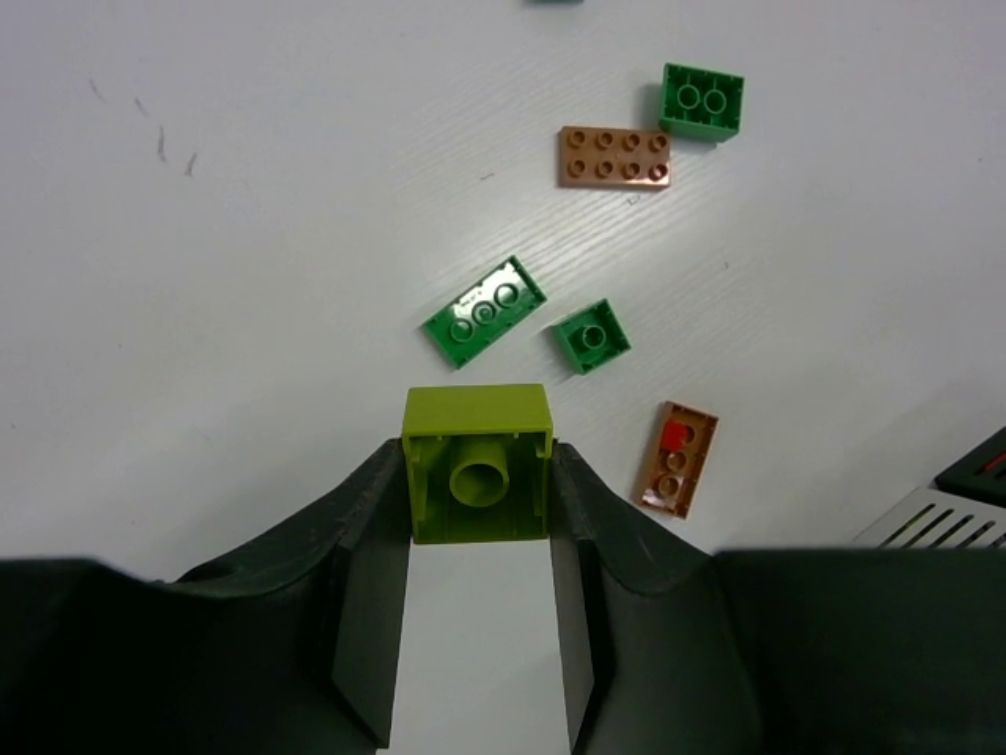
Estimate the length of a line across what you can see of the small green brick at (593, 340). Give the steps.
Physical span ≈ 3.3 cm
Endpoints: (578, 311), (605, 363)
Span in the image = √((605 − 578)² + (363 − 311)²) = 59 px
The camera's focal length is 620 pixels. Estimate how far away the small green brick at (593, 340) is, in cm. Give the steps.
Distance = focal length × physical span / span in the image = 620 × 3.3 / 59 = 34.7 cm
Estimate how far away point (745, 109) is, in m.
0.369
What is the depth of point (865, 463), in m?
0.393
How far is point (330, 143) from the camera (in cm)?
33.1
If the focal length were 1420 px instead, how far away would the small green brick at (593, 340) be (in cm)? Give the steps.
Distance = focal length × physical span / span in the image = 1420 × 3.3 / 59 = 79.4 cm
